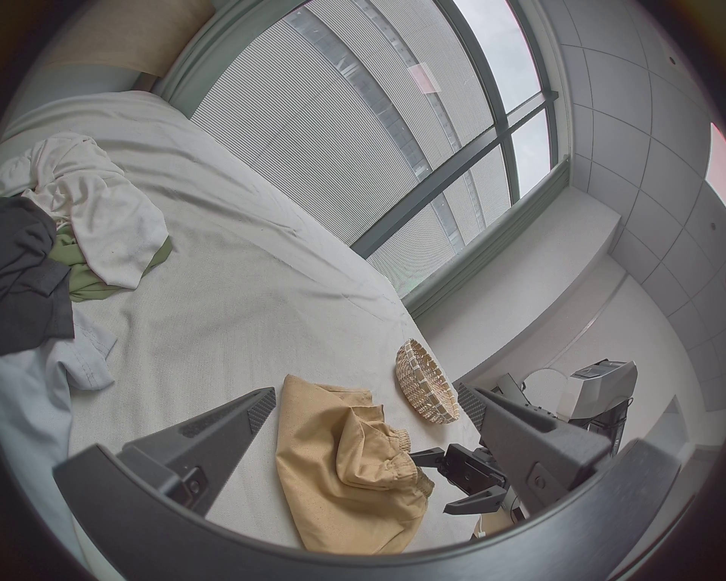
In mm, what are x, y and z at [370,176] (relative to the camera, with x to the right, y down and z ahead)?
(55, -749, 1169)

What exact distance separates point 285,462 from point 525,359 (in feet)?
8.599

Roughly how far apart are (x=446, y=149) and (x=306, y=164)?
40.29 inches

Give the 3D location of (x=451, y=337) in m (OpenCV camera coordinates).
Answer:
(0.909, 0.480, 1.866)

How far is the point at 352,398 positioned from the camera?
33.1cm

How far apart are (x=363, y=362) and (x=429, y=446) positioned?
269 mm

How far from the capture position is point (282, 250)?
49.5 centimetres

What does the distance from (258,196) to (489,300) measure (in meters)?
2.057

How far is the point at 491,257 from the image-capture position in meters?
1.822

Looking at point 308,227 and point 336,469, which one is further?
point 308,227

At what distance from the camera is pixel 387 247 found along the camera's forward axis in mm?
1489

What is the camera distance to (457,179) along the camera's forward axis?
1279 millimetres

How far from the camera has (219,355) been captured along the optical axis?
20.1 centimetres

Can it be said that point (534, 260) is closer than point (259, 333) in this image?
No

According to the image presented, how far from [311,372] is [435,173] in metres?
1.530

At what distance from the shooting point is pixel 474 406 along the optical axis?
0.236 ft

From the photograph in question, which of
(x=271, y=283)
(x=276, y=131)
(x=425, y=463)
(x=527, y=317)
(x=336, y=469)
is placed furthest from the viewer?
(x=527, y=317)

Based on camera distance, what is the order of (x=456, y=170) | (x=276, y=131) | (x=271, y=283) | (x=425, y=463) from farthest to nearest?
(x=456, y=170)
(x=276, y=131)
(x=271, y=283)
(x=425, y=463)

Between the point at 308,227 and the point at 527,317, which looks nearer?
the point at 308,227

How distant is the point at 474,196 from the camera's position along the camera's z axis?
143.0 centimetres

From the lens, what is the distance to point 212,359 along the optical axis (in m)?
0.190

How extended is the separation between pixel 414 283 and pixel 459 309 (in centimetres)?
57.4

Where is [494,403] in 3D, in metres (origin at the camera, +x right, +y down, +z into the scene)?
(0.052, 0.044, 0.062)
